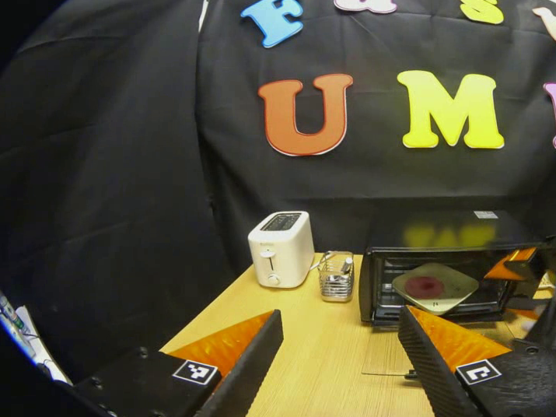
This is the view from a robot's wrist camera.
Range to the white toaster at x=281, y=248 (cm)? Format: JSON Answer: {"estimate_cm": 52.9}
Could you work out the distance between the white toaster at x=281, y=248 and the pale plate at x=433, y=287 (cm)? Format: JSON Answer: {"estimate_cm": 32.6}
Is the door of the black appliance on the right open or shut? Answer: Shut
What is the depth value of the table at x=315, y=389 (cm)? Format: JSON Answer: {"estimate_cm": 27.0}
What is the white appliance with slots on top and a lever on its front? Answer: It is a toaster.
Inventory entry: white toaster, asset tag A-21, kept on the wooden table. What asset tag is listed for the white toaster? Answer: The white toaster's asset tag is A-21.
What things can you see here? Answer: A toaster, a wire basket, a black oven, a pale plate-like item, a wooden table, colourful letters, a black curtain and gripper fingers
